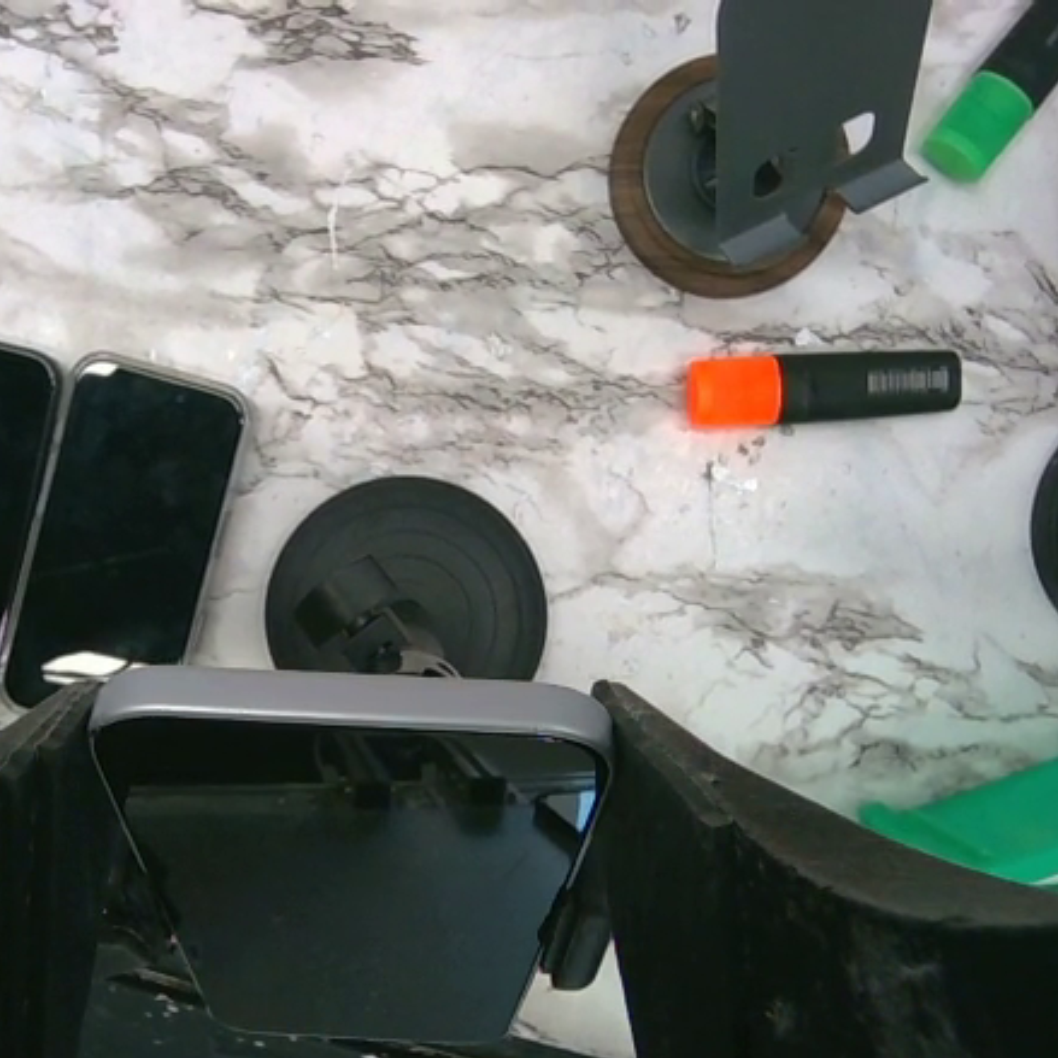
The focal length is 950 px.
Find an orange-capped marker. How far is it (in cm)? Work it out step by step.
Location: (772, 386)
Endpoints: (687, 392), (959, 385)
Size in the image = sqrt((959 - 687)**2 + (392 - 385)**2) = 272 px
Actual size ~ 10.7 cm
Distance = focal length * actual size / size in the image = 950 * 10.7 / 272 = 37.4 cm
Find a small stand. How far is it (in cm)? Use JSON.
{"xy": [733, 174], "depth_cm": 30.1}
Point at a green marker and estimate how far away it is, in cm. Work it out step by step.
Location: (1049, 37)
Endpoints: (991, 57), (1045, 99)
Size in the image = sqrt((1045 - 991)**2 + (99 - 57)**2) = 68 px
Actual size ~ 2.6 cm
Distance = focal length * actual size / size in the image = 950 * 2.6 / 68 = 36.3 cm
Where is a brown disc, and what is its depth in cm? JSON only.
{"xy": [702, 275], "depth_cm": 36.8}
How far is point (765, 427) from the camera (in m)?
0.379
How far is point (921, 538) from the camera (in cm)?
38.1
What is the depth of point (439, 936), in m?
0.160
